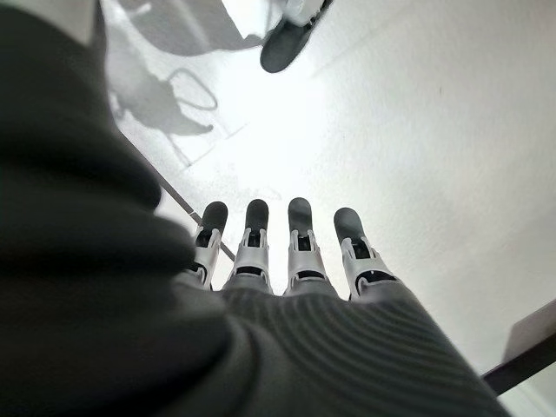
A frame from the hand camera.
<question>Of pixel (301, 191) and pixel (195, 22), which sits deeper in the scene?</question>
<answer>pixel (301, 191)</answer>
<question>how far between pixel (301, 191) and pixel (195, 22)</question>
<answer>15.2 in</answer>
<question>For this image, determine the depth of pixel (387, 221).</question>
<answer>25.5 in</answer>
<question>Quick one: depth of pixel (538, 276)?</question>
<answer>30.0 in</answer>
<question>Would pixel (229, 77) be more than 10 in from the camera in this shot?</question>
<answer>yep</answer>
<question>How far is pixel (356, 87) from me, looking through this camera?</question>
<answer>20.7 in</answer>
